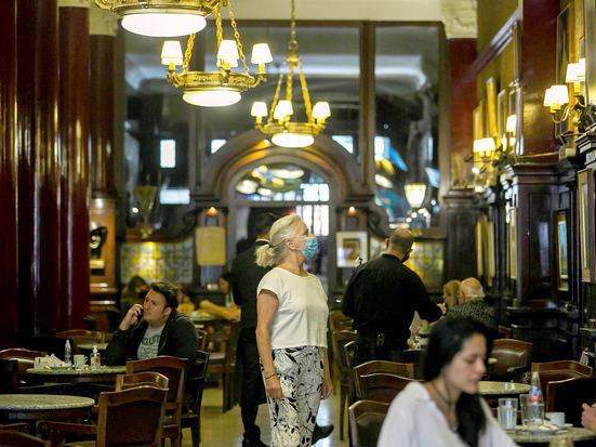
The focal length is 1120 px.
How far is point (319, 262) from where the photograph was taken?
60.0 feet

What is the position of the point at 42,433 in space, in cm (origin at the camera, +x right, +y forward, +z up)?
(-145, 639, -119)

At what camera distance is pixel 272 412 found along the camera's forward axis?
19.2 feet

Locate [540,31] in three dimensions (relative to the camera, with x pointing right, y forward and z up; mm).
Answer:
(2684, 12397, 2121)

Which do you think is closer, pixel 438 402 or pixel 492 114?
pixel 438 402

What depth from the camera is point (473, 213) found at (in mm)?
17093

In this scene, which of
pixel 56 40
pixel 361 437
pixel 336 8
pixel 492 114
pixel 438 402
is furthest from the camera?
pixel 336 8

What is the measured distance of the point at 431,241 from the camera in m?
17.3

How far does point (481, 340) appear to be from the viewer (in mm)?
3508

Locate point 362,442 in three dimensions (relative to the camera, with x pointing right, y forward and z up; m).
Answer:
(0.28, 4.78, -0.93)

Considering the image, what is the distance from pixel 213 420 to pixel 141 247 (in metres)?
6.71

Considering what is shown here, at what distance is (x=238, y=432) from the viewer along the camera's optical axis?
10.4 m

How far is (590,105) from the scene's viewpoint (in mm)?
8806

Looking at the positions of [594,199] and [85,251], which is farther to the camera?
[85,251]

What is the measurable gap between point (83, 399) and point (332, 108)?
11741 mm

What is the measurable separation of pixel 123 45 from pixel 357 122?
3.90 meters

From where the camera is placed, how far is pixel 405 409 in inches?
134

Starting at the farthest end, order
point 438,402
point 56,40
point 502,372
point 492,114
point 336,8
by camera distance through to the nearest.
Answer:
point 336,8, point 492,114, point 56,40, point 502,372, point 438,402

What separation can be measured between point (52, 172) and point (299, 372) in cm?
756

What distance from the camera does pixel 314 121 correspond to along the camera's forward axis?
15140mm

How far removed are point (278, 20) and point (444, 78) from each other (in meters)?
2.76

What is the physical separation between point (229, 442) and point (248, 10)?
9.56 meters

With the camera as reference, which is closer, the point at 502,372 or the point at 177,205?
the point at 502,372
